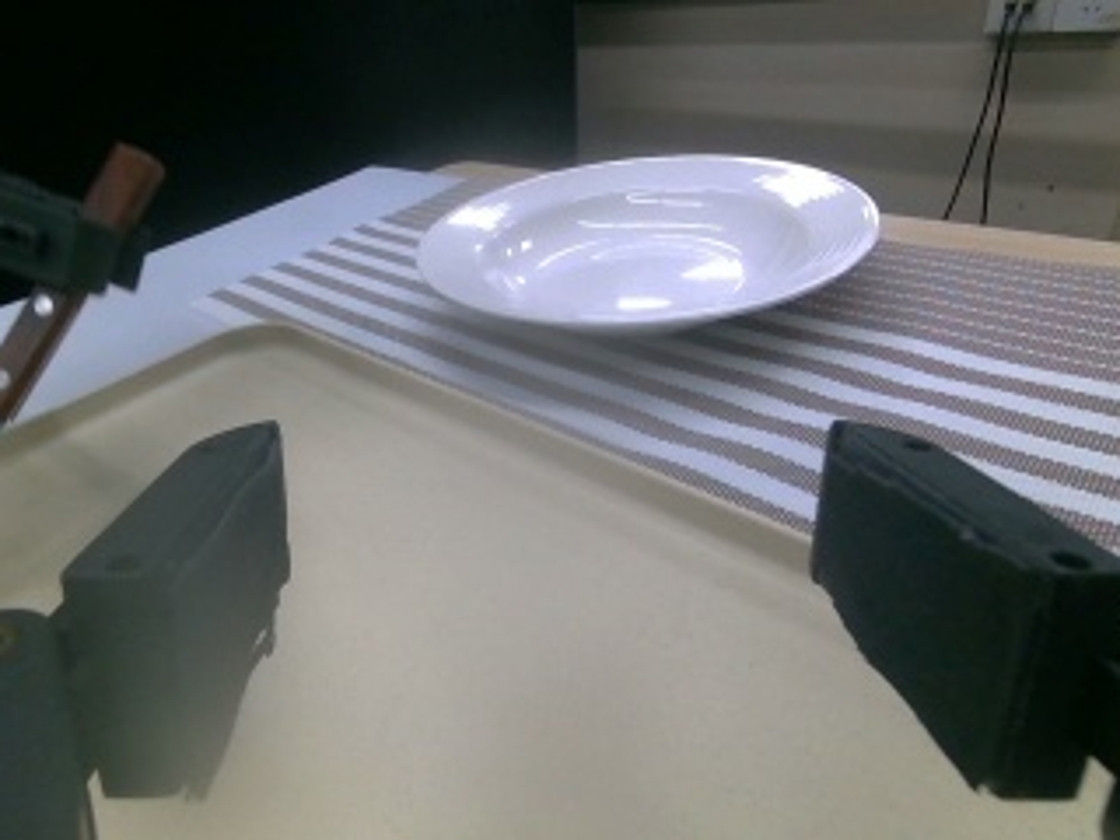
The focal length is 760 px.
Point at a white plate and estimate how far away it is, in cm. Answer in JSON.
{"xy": [656, 243], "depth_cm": 40.5}
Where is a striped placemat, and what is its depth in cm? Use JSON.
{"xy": [1037, 362], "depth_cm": 28.2}
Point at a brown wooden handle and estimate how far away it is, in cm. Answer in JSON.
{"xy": [131, 176], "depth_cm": 24.8}
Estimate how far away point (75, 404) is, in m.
0.333
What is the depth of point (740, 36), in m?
1.380
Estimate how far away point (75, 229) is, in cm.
22.5
